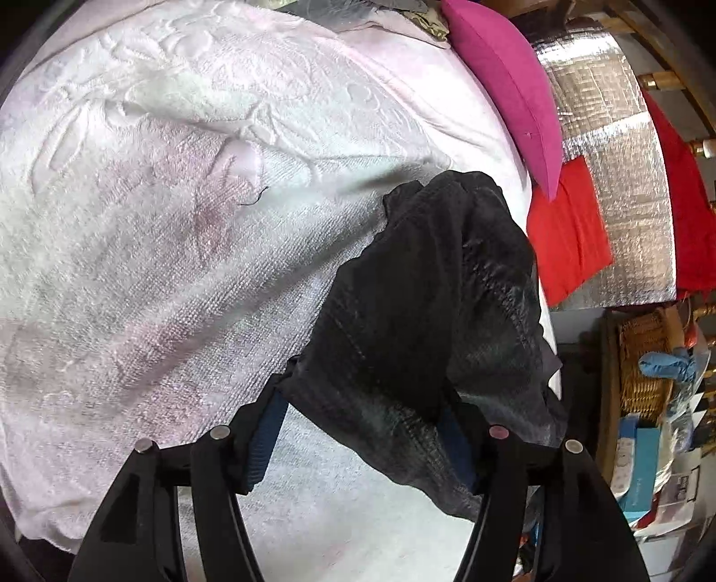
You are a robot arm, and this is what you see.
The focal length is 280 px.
range to the point at (359, 249) ... 18.8 centimeters
sensor-to-point at (298, 424) distance ... 14.4 centimeters
the point at (123, 236) depth value ... 9.7 centimeters
measured depth of the point at (191, 272) ... 11.8 centimeters
the point at (119, 276) depth value ... 9.5 centimeters
depth order the point at (215, 372) vs the point at (396, 127) - farther ... the point at (396, 127)
range the point at (396, 127) to the point at (191, 272) ... 26.5 centimeters
